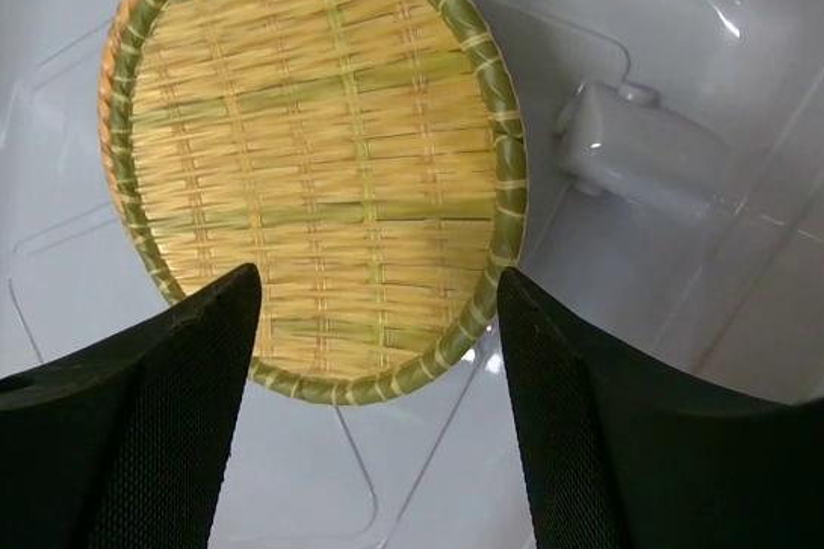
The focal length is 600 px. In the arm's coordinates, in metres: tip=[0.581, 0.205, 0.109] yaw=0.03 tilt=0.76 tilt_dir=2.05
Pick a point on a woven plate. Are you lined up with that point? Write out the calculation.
Woven plate: pixel (312, 121)
Going straight down, the gripper lands at: (441, 231)
Offset right in the picture ≈ -0.050 m
Offset up in the picture ≈ 0.034 m
Picture right, in the arm's axes = (cos(yaw), sin(yaw)) = (cos(0.03), sin(0.03)) = (1.000, 0.030)
Picture up, in the arm's axes = (-sin(yaw), cos(yaw)) = (-0.030, 1.000)
Move = offset right · picture right + offset up · picture up = -0.050 · (1.000, 0.030) + 0.034 · (-0.030, 1.000) = (-0.051, 0.033) m
Goal = tip + move = (0.581, 0.205) + (-0.051, 0.033) = (0.530, 0.238) m
Distance to move = √((-0.051)² + 0.033²) = 0.061 m
Lined up (within 0.02 m)? 0.061 ≥ 0.02, so no
